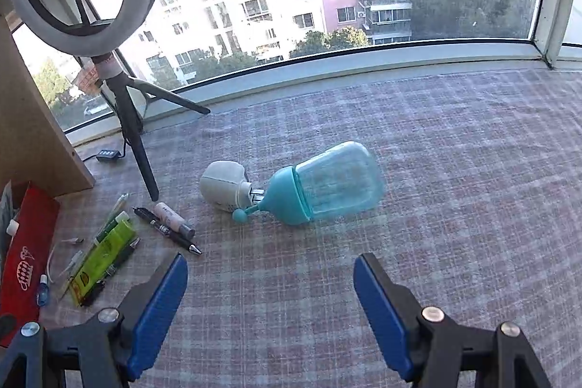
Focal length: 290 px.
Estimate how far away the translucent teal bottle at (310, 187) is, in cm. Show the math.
Physical size: about 13.2 cm
Edges: (259, 202), (379, 169)
Apparent size = sqrt((379 - 259)^2 + (202 - 169)^2) = 124 px
Distance from the camera = focal length * physical size / apparent size = 290 * 13.2 / 124 = 30.9 cm
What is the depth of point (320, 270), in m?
0.300
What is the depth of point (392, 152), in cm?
36.1
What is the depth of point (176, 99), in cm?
43.4
